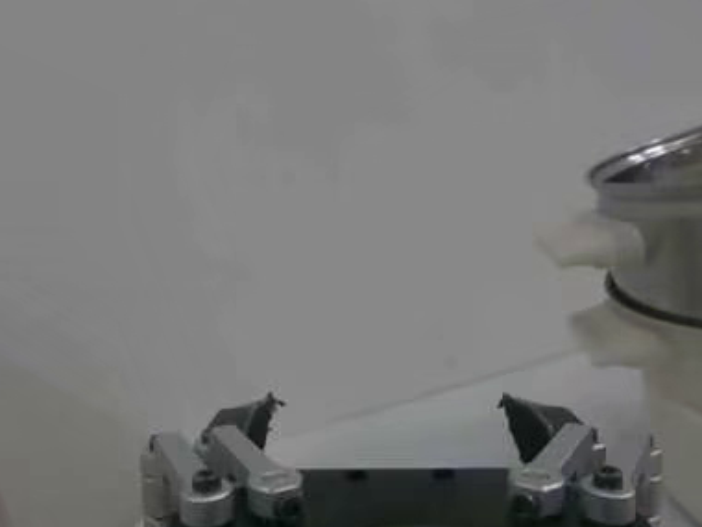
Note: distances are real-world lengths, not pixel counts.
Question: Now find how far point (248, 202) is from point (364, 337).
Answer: About 0.196 meters.

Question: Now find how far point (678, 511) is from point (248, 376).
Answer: About 0.446 meters.

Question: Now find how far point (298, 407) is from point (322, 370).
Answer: About 0.052 meters.

